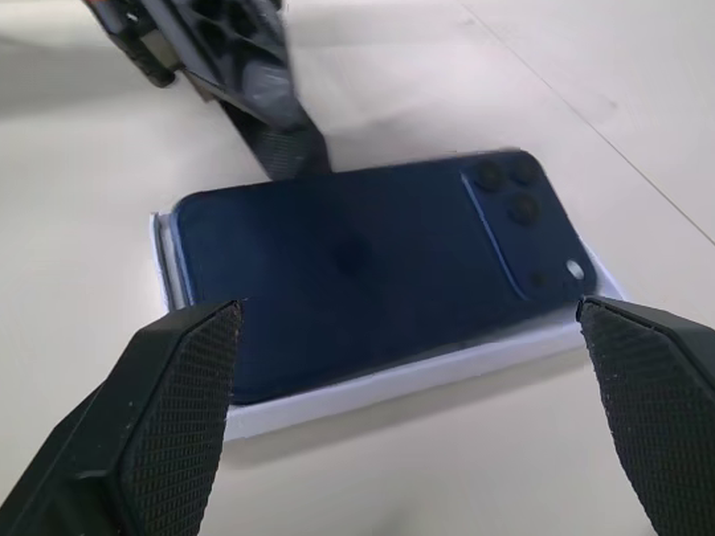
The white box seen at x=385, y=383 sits 6.9 in from the camera.
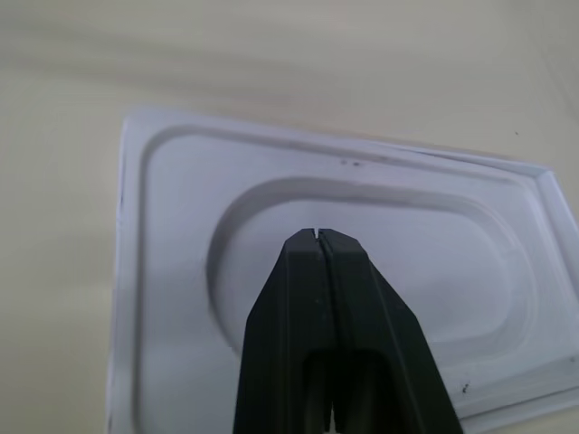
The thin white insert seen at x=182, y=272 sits 3.4 in from the camera.
